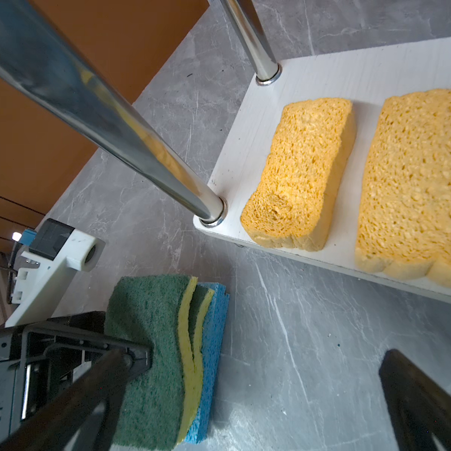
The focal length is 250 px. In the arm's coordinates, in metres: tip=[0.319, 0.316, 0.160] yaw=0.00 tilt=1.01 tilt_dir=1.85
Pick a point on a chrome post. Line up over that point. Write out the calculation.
Chrome post: at (3, 32)
Spot straight below the gripper: (323, 359)
Error right in the image ~ -0.072 m
Error up in the image ~ 0.111 m
Image right, in the arm's axes = (cos(yaw), sin(yaw)) = (cos(0.00), sin(0.00)) = (1.000, 0.000)
Image up, in the arm's axes = (-sin(yaw), cos(yaw)) = (0.000, 1.000)
Move = error right * image right + error up * image up = -0.072 * (1.000, 0.000) + 0.111 * (0.000, 1.000) = (-0.072, 0.111) m
Goal = tip + move = (0.319, 0.316) + (-0.072, 0.111) = (0.247, 0.427) m
Distance to move = sqrt((-0.072)**2 + 0.111**2) = 0.132 m
Lined up before the move (within 0.02 m)? 0.132 >= 0.02, so no
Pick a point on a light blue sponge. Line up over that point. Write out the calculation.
Light blue sponge: at (213, 326)
Spot straight below the gripper: (323, 359)
Error right in the image ~ -0.094 m
Error up in the image ~ 0.027 m
Image right, in the arm's axes = (cos(yaw), sin(yaw)) = (cos(0.00), sin(0.00)) = (1.000, 0.000)
Image up, in the arm's axes = (-sin(yaw), cos(yaw)) = (0.000, 1.000)
Move = error right * image right + error up * image up = -0.094 * (1.000, 0.000) + 0.027 * (0.000, 1.000) = (-0.094, 0.027) m
Goal = tip + move = (0.319, 0.316) + (-0.094, 0.027) = (0.225, 0.343) m
Distance to move = sqrt((-0.094)**2 + 0.027**2) = 0.098 m
Lined up before the move (within 0.02 m)? 0.098 >= 0.02, so no
